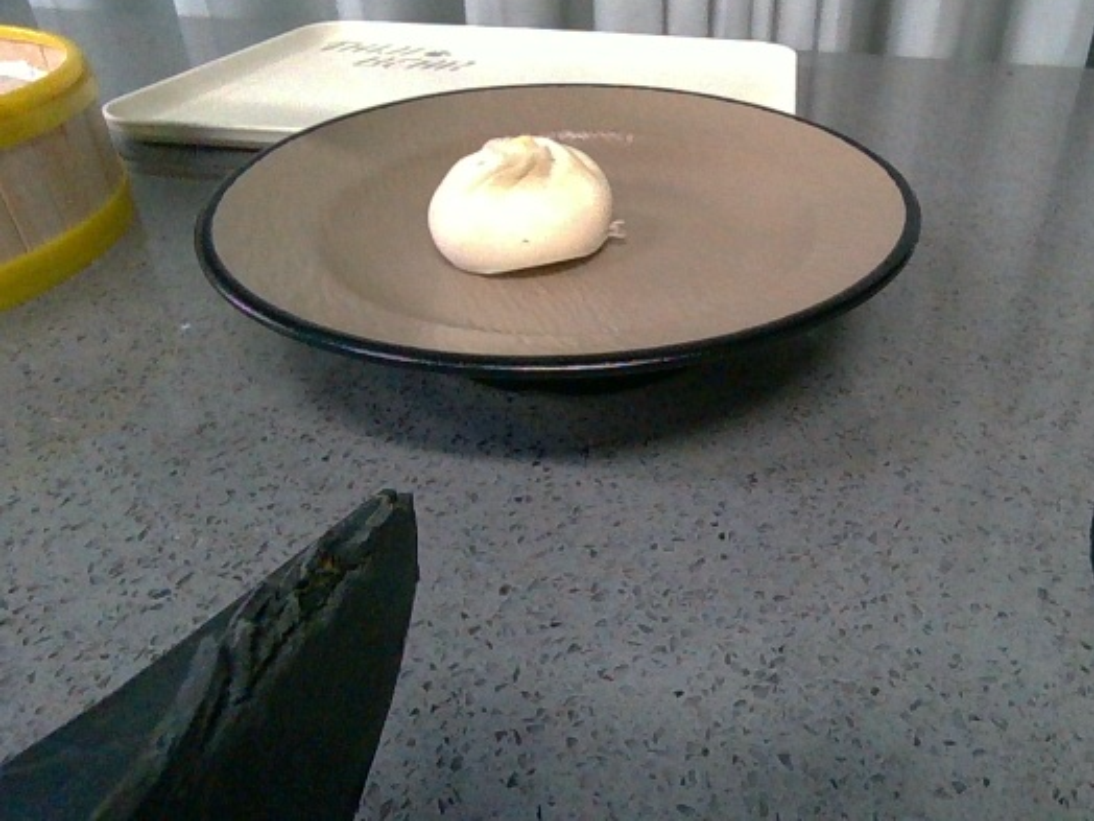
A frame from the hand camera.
need width of the bun
No need to be exact. Write numbers in words.
=> Six centimetres
Looking at this photo, what's the depth of the plate? No need to be exact. Write numbers in words.
=> Twenty-five centimetres
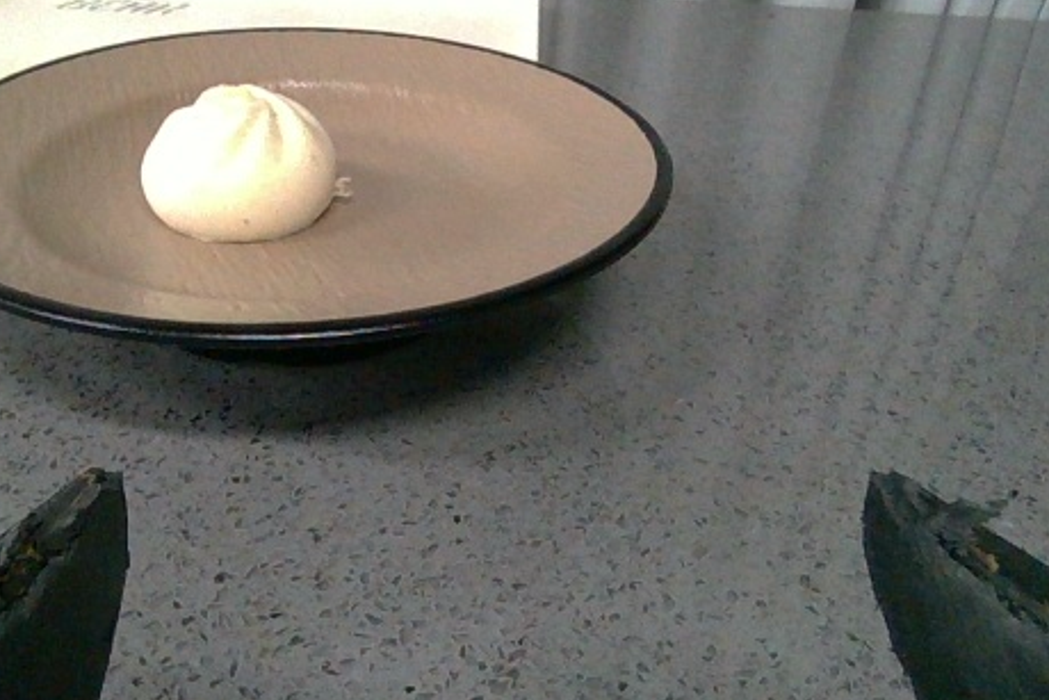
need width of the cream-white pleated bun
No need to be exact. Write numbers in words.
=> Six centimetres
Looking at this photo, what's the depth of the cream-white pleated bun? No need to be exact. Write numbers in words.
=> Twenty-five centimetres
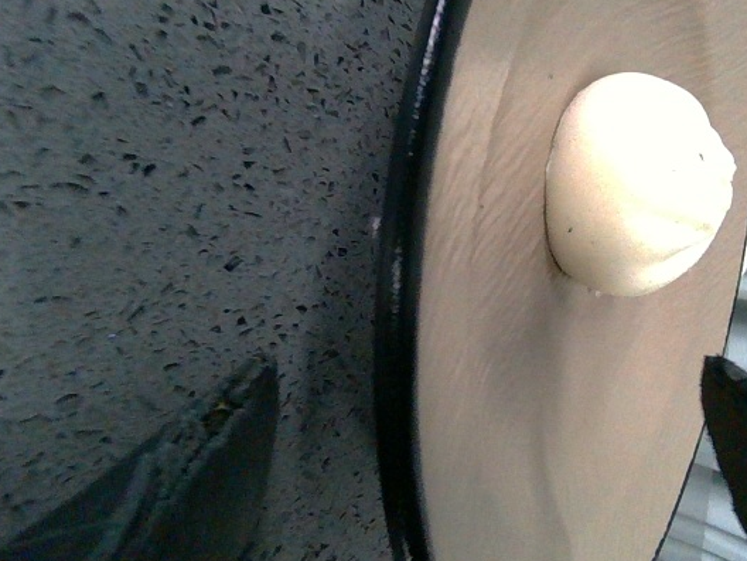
Looking at this photo, what's the depth of the bun? No need to be exact. Write numbers in words.
=> Thirteen centimetres
